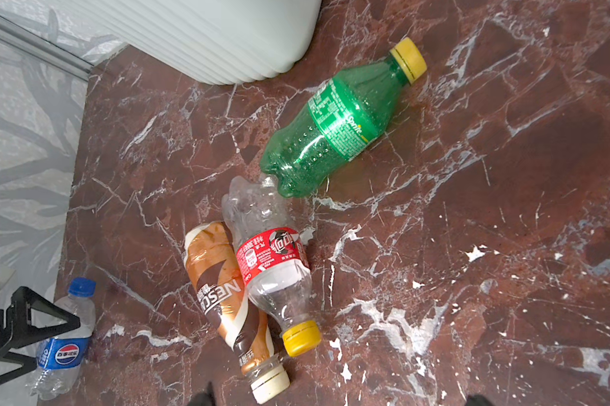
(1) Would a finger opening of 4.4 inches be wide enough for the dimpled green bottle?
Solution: yes
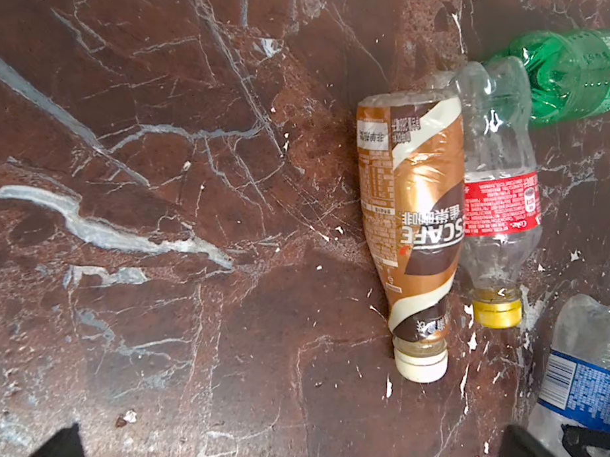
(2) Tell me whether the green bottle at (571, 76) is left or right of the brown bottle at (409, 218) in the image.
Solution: right
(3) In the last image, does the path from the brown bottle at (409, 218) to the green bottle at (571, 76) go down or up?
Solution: up
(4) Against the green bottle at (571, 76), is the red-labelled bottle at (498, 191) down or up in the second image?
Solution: down
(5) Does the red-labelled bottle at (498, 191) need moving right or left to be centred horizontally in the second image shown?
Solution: left
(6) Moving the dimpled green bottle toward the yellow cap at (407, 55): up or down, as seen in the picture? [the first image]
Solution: up
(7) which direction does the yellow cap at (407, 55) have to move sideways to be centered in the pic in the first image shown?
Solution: left
